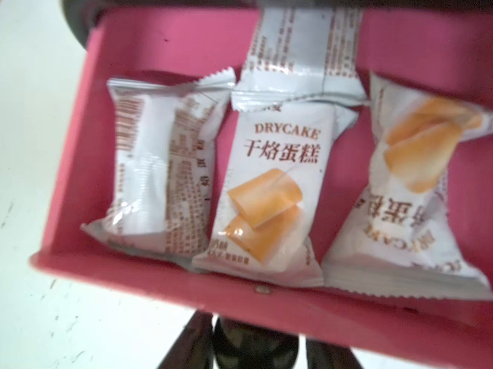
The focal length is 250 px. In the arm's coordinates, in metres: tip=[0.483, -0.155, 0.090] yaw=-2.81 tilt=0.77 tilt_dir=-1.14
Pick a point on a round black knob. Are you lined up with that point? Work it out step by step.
Round black knob: at (252, 367)
Spot straight below the gripper: (260, 320)
Offset right in the image ≈ 0.000 m
Offset up in the image ≈ -0.007 m
Image right, in the arm's axes = (cos(yaw), sin(yaw)) = (cos(-2.81), sin(-2.81)) = (-0.946, -0.326)
Image up, in the arm's axes = (-sin(yaw), cos(yaw)) = (0.326, -0.946)
Move = offset right × image right + offset up × image up = 0.000 × (-0.946, -0.326) + (-0.007) × (0.326, -0.946) = (-0.002, 0.007) m
Target = tip + move = (0.483, -0.155) + (-0.002, 0.007) = (0.481, -0.148) m
Distance to move = √((-0.002)² + 0.007²) = 0.007 m
Lined up (within 0.02 m)? 0.007 < 0.02, so yes
